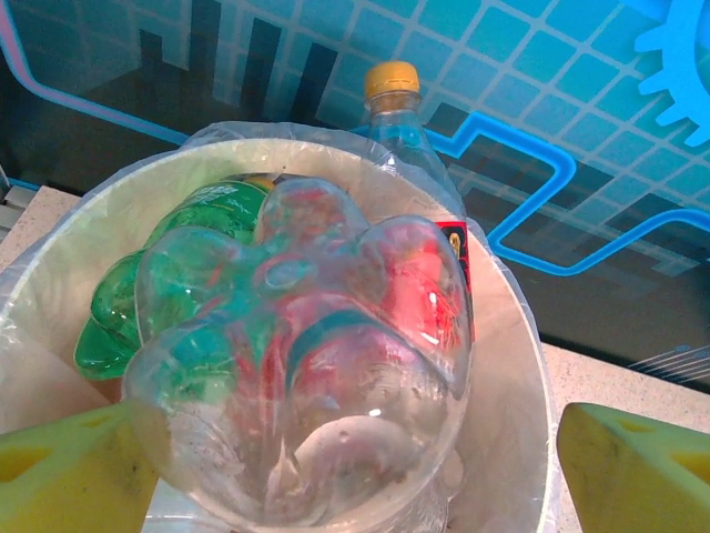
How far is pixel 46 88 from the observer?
37.5 cm

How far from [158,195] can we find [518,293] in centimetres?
21.5

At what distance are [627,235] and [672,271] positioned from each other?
9.2cm

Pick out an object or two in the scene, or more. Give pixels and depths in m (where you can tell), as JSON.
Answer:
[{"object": "yellow-capped bottle", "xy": [393, 83], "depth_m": 0.232}, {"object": "clear red-labelled bottle", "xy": [322, 366]}, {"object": "green bottle", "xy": [213, 211]}]

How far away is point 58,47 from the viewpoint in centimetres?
33.9

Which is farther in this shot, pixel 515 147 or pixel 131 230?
pixel 515 147

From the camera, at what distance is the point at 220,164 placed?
9.22 inches

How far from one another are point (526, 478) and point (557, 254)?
323 millimetres

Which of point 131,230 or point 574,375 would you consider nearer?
point 131,230

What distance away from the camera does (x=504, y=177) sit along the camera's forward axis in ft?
1.300

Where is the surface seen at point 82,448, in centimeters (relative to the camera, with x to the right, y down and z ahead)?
(-4.4, 2.9, 6.8)

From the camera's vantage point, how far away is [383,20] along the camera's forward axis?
292mm

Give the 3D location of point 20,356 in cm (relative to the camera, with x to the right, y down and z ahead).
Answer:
(-12.5, 3.4, 16.0)

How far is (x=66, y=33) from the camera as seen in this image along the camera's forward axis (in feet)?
1.079

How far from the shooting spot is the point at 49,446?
0.229 ft

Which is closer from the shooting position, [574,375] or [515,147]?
[515,147]

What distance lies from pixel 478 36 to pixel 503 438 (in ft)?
0.853

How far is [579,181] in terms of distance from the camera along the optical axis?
38.8 cm
